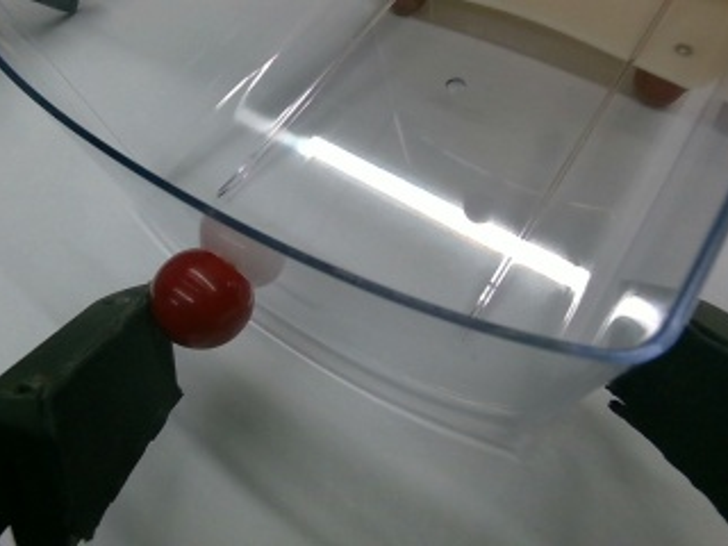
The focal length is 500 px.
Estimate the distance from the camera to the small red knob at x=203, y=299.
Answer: 7.7 centimeters
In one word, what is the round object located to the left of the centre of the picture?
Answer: Knob
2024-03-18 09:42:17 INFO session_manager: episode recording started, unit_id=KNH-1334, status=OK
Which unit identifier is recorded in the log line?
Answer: The unit identifier recorded in the log line is KNH-1334.
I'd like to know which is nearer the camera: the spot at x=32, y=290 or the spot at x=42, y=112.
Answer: the spot at x=32, y=290
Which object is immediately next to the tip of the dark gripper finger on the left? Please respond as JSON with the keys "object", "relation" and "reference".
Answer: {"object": "red ball-shaped knob", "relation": "next to", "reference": "left gripper finger"}
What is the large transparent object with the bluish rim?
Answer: It is a clear plastic drawer or open container.
